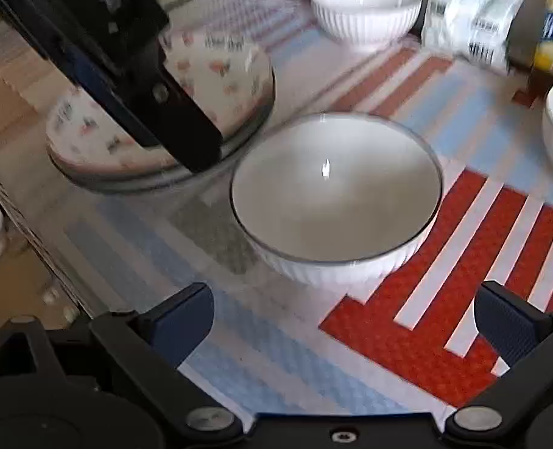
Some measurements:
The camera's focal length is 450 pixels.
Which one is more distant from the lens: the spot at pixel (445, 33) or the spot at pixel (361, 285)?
the spot at pixel (445, 33)

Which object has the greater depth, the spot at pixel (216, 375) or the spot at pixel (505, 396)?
the spot at pixel (216, 375)

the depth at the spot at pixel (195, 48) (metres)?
about 0.406 m

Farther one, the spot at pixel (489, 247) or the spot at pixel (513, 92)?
the spot at pixel (513, 92)

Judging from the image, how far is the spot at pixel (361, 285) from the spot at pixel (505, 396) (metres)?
about 0.209 m

